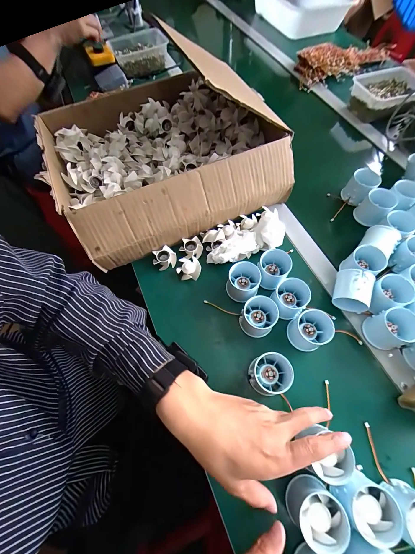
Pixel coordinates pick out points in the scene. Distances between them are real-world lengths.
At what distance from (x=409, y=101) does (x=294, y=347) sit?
0.738 meters

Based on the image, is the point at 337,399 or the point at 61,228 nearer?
the point at 337,399

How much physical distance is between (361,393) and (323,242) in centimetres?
63.8

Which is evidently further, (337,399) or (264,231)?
(264,231)

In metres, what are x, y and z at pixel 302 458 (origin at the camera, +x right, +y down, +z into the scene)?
(0.094, 0.180, 0.236)

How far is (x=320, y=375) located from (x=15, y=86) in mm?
988

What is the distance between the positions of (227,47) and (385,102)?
3.948 feet

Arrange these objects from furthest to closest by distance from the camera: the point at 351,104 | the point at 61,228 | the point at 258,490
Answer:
the point at 61,228 → the point at 351,104 → the point at 258,490

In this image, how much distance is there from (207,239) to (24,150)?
2.654 feet

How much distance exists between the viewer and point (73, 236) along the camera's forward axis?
1103mm

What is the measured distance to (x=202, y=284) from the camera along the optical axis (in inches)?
16.91

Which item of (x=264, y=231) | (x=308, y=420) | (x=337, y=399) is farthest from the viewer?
(x=264, y=231)

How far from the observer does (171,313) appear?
1.371 ft

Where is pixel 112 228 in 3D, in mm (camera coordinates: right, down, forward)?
(-153, -79, 384)

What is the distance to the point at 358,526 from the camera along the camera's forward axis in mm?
257

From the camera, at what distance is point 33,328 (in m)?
0.295

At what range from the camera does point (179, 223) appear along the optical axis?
1.351ft

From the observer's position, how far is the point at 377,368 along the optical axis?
360mm

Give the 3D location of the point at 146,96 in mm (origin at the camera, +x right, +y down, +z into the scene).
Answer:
(-132, -391, 514)

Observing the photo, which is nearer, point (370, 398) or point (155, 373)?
point (155, 373)

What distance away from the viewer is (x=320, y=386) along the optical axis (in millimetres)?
353

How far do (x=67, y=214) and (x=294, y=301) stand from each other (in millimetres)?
376

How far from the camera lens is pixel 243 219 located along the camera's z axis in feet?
1.533
